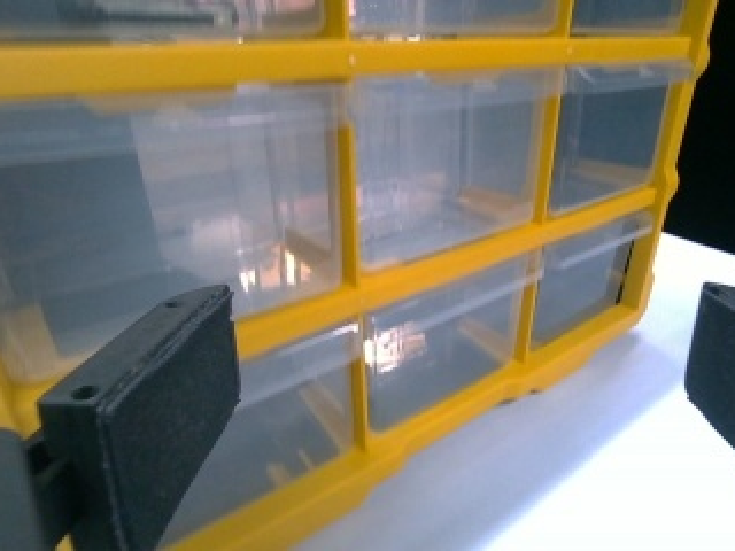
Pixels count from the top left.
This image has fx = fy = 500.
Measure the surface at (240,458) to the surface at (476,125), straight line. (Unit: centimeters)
18.0cm
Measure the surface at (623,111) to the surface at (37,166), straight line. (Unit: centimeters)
28.8cm
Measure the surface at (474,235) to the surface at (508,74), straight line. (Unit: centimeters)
7.8cm
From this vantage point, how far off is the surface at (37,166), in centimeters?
13.8cm
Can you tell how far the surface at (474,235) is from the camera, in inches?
9.9in
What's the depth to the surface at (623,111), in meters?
0.283m
